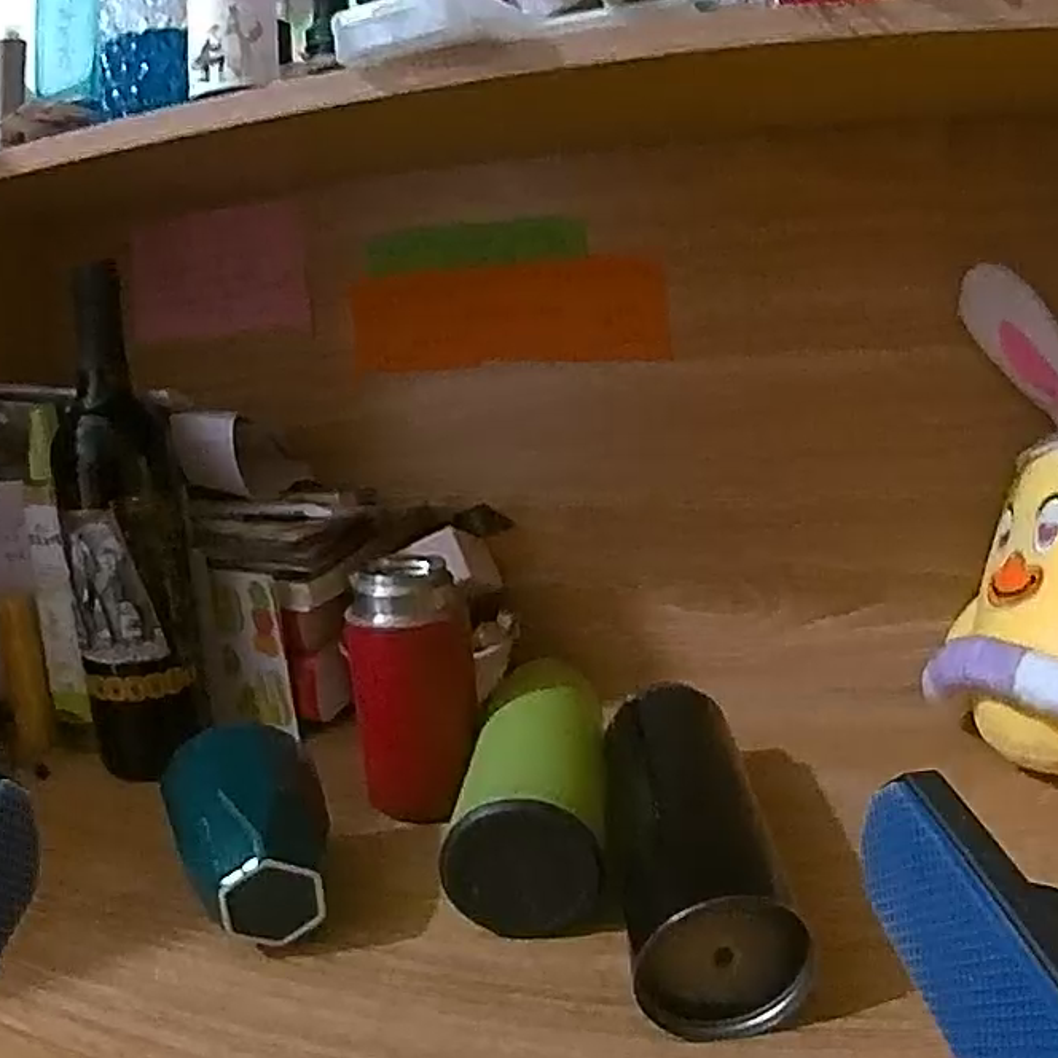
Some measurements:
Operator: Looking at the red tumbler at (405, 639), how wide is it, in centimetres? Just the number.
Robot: 5.9
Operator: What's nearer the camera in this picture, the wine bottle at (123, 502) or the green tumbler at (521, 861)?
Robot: green tumbler
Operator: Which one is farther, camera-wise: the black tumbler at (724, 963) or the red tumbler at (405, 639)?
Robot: red tumbler
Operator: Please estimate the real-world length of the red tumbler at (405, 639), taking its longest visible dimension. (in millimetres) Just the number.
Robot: 136
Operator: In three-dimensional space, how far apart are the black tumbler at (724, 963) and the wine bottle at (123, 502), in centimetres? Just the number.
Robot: 37.8
